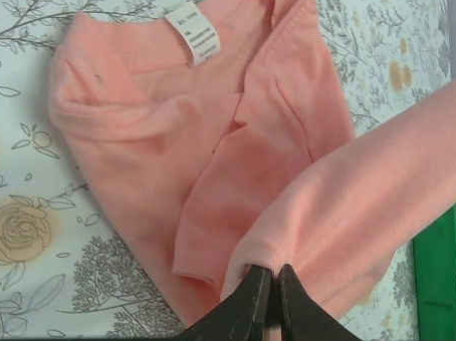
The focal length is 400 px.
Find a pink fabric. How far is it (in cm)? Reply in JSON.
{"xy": [338, 223], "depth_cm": 16.3}
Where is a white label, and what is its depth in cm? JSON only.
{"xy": [200, 35], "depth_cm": 24.3}
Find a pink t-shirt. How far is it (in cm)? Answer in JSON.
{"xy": [185, 148], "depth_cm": 22.9}
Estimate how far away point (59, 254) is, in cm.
18.7
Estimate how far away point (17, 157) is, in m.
0.173
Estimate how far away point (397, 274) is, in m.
0.494
